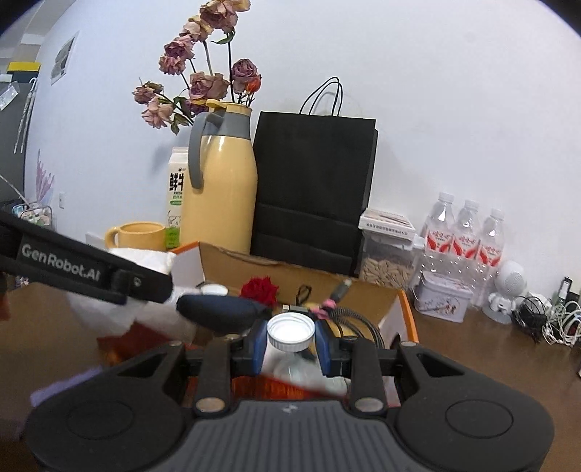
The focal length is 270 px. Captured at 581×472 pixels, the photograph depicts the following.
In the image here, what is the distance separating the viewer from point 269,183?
0.544 metres

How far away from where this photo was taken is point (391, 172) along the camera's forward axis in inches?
21.41

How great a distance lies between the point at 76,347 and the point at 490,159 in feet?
2.598

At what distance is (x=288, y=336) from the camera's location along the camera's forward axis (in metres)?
0.144

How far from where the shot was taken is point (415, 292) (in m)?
0.481

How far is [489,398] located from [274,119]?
1.882 ft

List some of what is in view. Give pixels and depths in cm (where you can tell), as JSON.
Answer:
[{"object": "white screw cap", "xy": [291, 331], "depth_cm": 14.6}, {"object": "dark cable", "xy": [359, 320]}]

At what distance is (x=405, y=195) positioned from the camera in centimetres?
54.6

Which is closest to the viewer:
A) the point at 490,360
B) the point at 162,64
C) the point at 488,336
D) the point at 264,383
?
the point at 264,383

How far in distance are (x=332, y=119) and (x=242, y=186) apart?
8.53 inches

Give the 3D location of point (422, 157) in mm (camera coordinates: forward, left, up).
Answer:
(509, -287, 228)

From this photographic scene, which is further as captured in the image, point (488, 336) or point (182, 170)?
point (182, 170)

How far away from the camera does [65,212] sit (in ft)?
3.716

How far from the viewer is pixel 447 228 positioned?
1.610 ft

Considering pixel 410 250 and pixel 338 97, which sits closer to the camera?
pixel 410 250

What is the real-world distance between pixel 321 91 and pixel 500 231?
50.9 cm

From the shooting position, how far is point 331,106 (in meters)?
0.549

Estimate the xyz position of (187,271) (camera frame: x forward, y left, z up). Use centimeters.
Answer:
(40.0, 16.0, -1.5)
